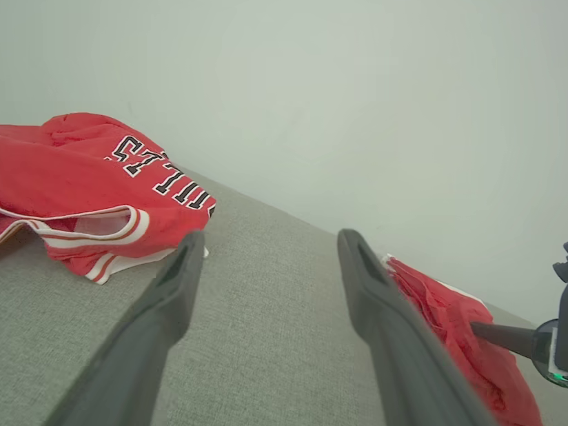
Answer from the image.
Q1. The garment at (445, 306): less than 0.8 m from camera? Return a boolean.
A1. True

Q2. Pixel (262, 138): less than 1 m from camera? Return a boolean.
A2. True

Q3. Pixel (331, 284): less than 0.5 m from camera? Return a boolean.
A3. True

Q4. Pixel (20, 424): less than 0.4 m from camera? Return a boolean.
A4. True

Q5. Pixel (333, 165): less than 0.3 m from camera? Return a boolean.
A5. False

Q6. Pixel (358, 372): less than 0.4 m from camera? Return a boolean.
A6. True

